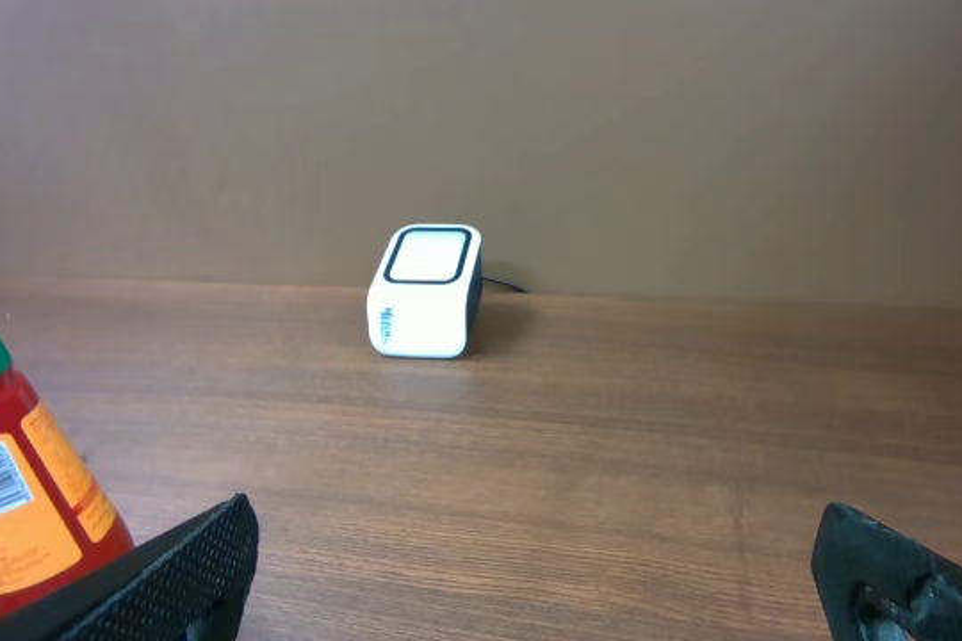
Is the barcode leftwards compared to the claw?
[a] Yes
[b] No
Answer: [a]
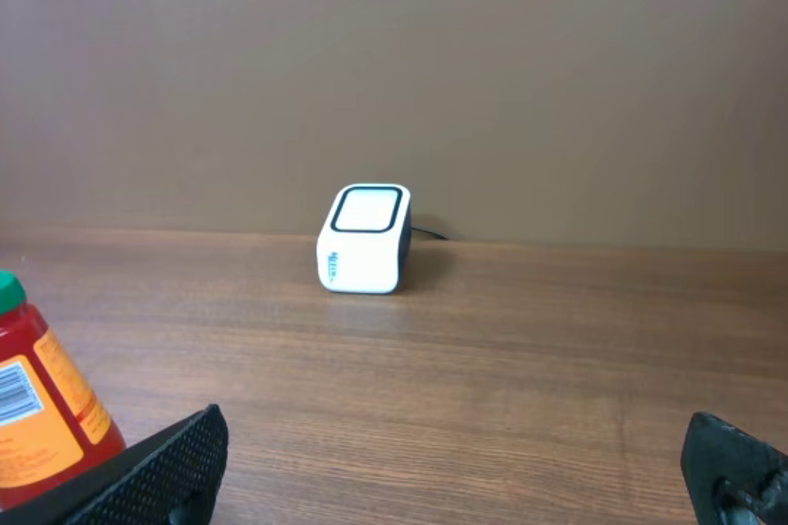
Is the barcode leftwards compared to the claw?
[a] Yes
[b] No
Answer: [a]
